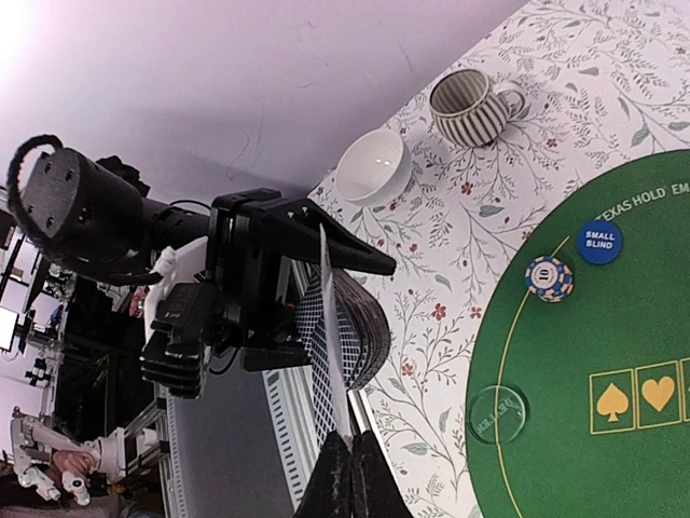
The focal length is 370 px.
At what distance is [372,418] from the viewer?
1.357ft

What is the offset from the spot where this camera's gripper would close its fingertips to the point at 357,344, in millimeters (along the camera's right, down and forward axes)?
(3, -12, 71)

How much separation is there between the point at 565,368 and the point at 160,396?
2.853ft

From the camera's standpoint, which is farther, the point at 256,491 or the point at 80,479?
the point at 80,479

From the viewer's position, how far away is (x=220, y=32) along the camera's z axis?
477mm

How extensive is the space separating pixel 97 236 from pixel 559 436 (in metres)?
0.393

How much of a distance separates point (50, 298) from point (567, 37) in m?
4.324

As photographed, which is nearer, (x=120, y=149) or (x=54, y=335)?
(x=120, y=149)

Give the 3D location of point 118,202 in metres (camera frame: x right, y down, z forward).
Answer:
(-0.132, -0.031, 0.182)

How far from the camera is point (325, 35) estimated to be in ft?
1.736

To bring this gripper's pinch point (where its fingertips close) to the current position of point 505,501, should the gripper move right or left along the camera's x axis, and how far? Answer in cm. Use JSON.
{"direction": "right", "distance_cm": 15.0}

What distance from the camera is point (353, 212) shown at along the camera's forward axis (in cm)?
57.8

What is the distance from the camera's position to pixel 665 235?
0.265 metres

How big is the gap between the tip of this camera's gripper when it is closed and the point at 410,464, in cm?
32.7

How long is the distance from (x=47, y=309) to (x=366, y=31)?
394.4 cm

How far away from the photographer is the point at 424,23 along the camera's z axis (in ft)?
1.806

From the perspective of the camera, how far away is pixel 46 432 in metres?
0.712

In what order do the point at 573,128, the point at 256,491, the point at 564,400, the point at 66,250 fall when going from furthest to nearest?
1. the point at 256,491
2. the point at 573,128
3. the point at 564,400
4. the point at 66,250

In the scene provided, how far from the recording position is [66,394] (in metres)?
2.543

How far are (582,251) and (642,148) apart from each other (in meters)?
0.148

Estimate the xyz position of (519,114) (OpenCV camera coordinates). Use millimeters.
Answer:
(232, -191, 434)

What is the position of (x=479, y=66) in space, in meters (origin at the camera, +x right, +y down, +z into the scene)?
(0.213, -0.307, 0.514)

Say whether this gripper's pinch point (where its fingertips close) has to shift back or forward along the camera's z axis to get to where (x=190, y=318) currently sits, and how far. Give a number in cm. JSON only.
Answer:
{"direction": "forward", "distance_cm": 3.8}

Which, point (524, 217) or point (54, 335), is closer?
point (524, 217)

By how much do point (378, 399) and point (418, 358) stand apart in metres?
0.071

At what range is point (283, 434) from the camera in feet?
1.615

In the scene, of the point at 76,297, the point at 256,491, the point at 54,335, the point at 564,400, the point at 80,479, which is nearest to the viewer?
the point at 564,400
